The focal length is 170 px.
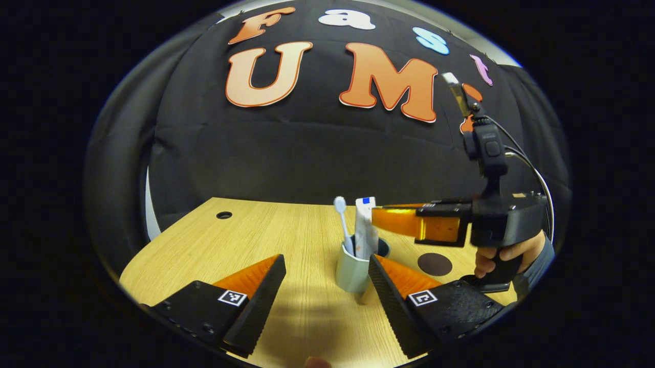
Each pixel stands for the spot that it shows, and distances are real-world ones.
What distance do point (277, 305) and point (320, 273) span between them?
106mm

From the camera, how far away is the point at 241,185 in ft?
1.67

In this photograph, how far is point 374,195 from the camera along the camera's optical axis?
1.857 ft

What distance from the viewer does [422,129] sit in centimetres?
49.0

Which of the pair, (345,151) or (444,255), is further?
(345,151)

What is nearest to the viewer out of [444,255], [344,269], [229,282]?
[229,282]

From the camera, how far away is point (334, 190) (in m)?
0.54

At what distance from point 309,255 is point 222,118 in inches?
20.63

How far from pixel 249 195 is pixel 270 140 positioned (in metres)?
0.23

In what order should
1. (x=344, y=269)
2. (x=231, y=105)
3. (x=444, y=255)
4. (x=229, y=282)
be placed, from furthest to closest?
1. (x=231, y=105)
2. (x=444, y=255)
3. (x=344, y=269)
4. (x=229, y=282)

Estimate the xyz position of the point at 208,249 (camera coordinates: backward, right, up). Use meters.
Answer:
(-0.265, -0.261, -0.153)

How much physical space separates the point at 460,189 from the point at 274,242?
2.555ft

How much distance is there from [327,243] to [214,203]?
424 mm

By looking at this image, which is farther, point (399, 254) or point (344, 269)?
point (399, 254)

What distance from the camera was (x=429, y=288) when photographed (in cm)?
7.2

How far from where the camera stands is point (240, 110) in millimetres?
413

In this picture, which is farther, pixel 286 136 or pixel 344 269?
pixel 286 136

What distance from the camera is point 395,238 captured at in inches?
15.11

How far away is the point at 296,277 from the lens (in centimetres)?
24.3

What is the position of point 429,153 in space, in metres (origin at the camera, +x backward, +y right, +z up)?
(-0.511, 0.381, 0.146)

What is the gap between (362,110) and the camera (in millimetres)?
457

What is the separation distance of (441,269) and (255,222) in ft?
1.57

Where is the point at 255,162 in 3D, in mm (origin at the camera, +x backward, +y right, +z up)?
(-484, -231, 91)
